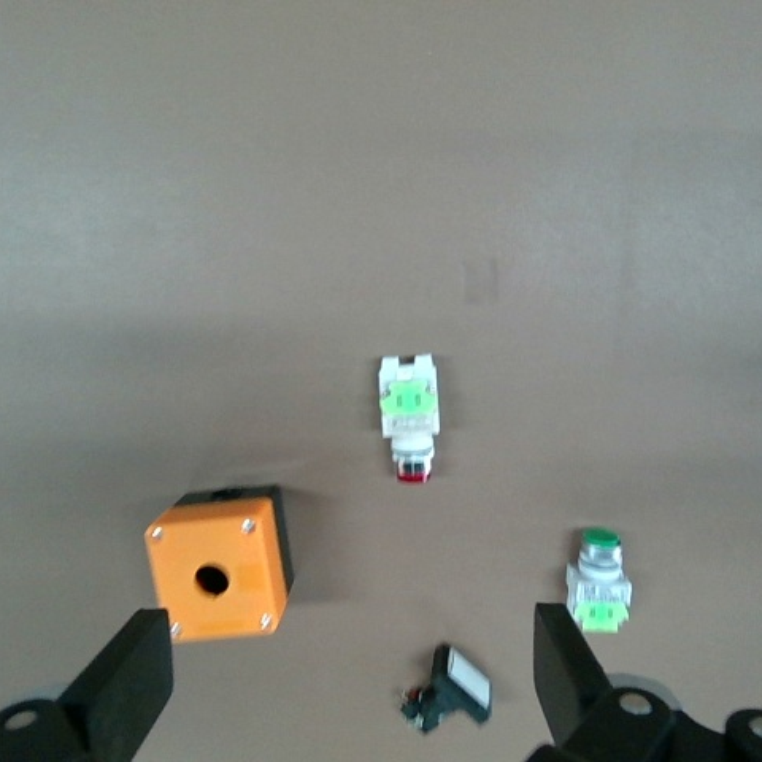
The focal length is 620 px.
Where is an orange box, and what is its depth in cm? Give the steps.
Pixel: (219, 556)
Endpoints: (211, 492), (228, 637)
Apparent size = sqrt((228 - 211)^2 + (637 - 492)^2) = 146 px
Real size ≈ 9.4 cm
Depth = focal length * real size / apparent size = 620 * 9.4 / 146 = 39.9 cm
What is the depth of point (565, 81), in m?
0.38
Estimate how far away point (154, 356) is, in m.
0.42
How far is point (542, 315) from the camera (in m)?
0.41
